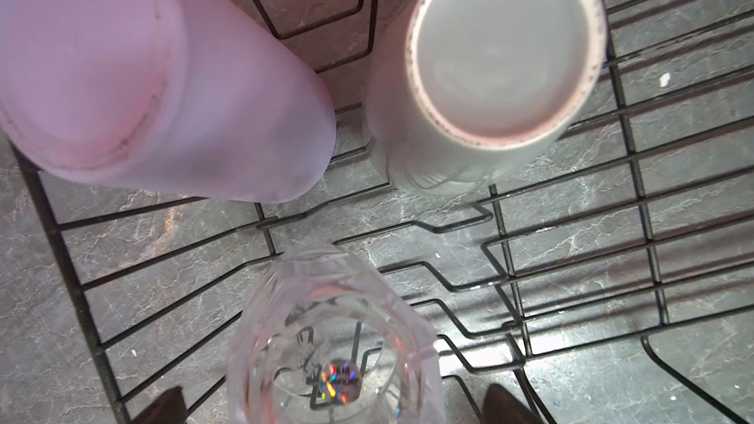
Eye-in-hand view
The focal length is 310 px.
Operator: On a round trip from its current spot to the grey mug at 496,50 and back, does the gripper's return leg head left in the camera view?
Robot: yes
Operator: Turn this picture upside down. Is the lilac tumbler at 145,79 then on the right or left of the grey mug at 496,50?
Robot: right
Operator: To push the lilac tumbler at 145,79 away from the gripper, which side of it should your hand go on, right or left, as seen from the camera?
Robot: right
